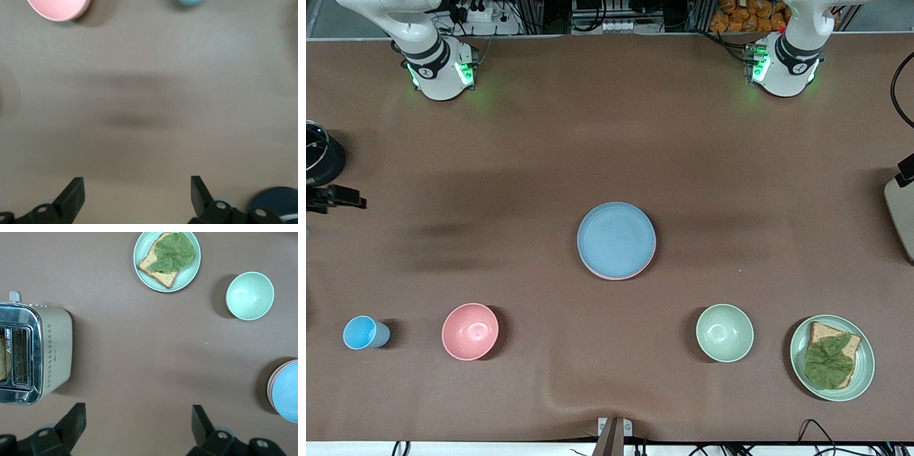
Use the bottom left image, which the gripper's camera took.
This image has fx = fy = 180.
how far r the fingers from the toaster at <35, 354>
0.375m away.
